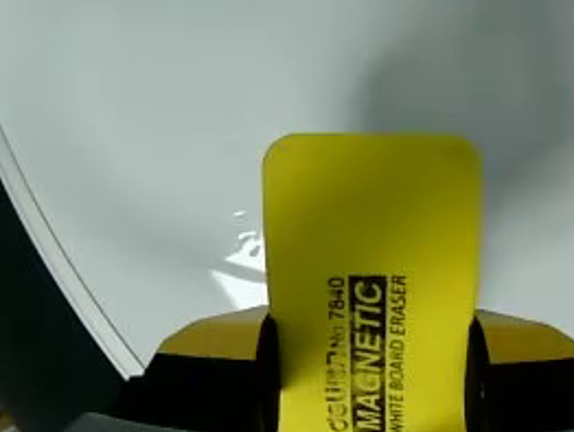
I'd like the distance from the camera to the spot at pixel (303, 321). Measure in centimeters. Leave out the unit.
9.9
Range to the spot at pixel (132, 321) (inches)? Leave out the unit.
8.6
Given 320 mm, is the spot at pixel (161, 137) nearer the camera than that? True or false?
true
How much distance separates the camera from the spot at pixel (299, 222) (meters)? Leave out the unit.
0.096
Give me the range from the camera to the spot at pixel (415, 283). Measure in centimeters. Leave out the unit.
9.4
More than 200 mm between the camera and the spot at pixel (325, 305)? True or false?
false
